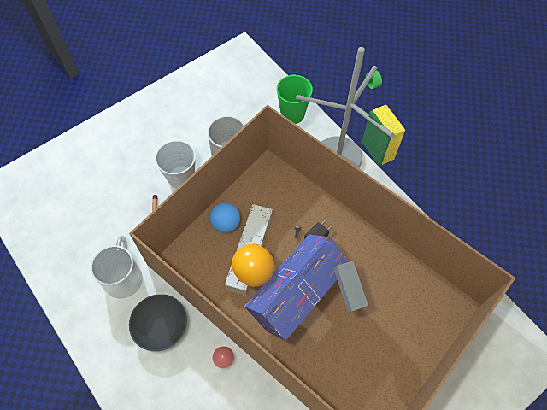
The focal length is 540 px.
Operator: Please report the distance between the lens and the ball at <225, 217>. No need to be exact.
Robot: Roughly 1.15 meters.
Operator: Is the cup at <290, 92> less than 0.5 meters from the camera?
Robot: no
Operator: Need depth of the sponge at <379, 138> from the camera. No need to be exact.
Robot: Approximately 1.04 meters.
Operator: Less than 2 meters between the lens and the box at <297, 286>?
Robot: yes
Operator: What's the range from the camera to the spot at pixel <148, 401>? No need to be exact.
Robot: About 1.04 meters from the camera.
